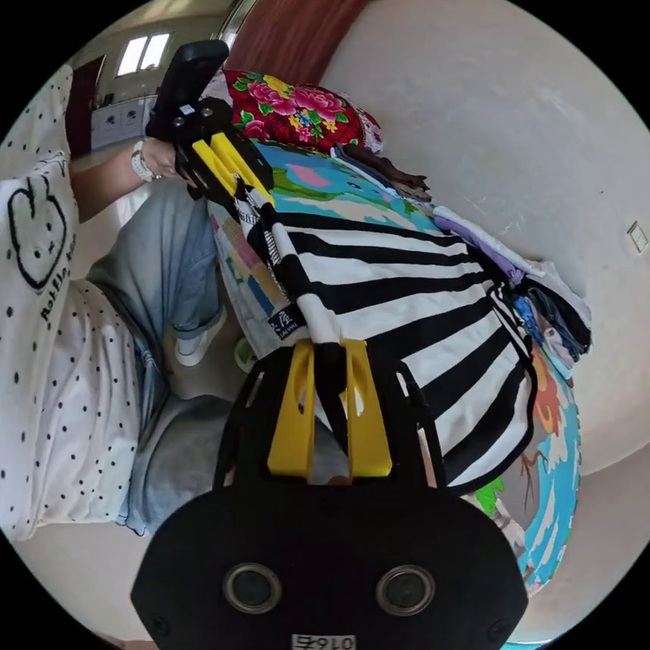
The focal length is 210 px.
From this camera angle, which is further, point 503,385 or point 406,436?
point 503,385

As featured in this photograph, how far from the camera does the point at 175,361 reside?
0.650m

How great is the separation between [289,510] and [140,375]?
32.5 centimetres

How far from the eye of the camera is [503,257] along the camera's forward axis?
55.3 centimetres

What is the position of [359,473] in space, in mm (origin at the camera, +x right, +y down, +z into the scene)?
(10, 45, 55)

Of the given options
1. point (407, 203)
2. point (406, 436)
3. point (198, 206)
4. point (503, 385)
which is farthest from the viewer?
point (407, 203)

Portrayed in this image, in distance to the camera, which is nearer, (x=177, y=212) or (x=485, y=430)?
(x=485, y=430)

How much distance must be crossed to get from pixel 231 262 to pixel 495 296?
58.5 cm

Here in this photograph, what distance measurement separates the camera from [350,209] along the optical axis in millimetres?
431

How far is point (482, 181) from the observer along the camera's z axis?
2.283 ft

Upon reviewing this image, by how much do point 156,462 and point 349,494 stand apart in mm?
297

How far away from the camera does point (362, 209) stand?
1.496 ft

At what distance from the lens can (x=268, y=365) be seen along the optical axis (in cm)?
9.4

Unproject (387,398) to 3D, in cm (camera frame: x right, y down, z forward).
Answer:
(2.4, 2.8, 7.8)

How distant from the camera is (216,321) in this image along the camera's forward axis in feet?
2.267

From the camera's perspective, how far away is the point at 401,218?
1.824ft

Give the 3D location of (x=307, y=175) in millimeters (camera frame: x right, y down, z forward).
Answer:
(-48, -400, 500)

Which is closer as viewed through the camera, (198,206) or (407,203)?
(198,206)

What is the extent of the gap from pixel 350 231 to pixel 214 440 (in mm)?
373

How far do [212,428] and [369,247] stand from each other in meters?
0.362

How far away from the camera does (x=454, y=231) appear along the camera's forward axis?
25.15 inches

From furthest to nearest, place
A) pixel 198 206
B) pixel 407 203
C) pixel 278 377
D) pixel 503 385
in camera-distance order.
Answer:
pixel 407 203
pixel 198 206
pixel 503 385
pixel 278 377

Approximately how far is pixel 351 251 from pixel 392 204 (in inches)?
18.93
